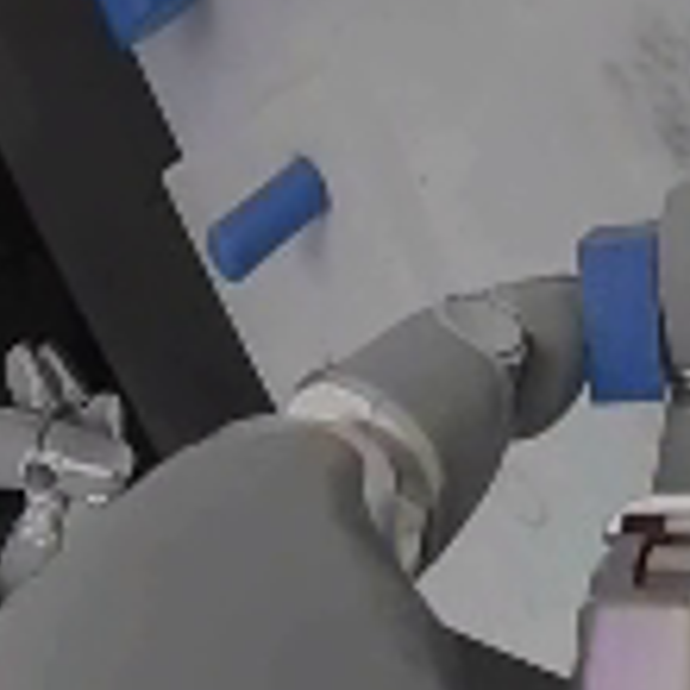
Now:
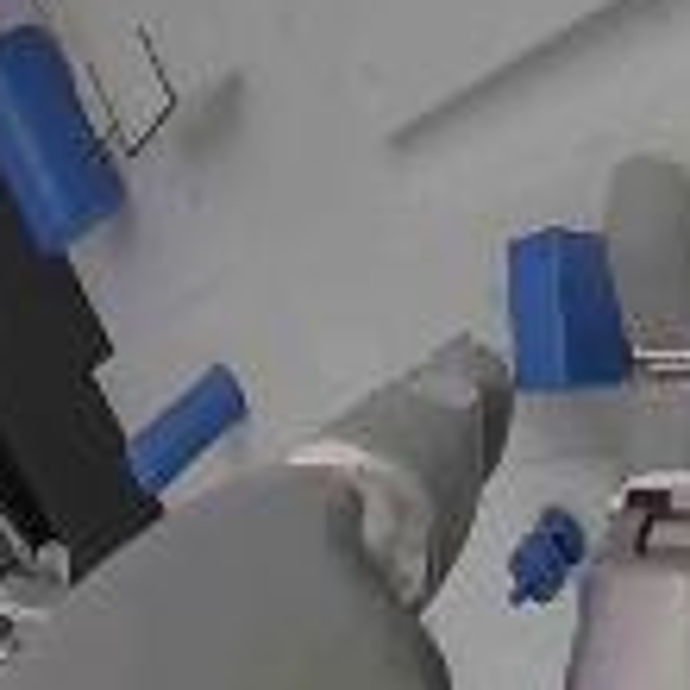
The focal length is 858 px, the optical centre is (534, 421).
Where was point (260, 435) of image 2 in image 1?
[341, 234]
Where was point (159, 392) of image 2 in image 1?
[235, 186]
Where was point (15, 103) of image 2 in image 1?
out of view
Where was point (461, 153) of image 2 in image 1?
out of view
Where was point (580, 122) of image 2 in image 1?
out of view
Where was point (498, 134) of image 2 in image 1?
out of view
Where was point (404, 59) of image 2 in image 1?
out of view
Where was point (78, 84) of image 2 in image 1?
out of view
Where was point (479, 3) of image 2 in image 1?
out of view
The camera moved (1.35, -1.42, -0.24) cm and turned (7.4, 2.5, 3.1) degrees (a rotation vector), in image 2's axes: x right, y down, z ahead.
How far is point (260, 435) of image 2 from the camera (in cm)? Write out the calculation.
Match in image 1: (341, 234)
Lens distortion: too large to triangulate
Depth ≈ 26.5 cm
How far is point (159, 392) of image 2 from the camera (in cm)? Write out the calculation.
Match in image 1: (235, 186)
Lens distortion: too large to triangulate
Depth ≈ 29.9 cm
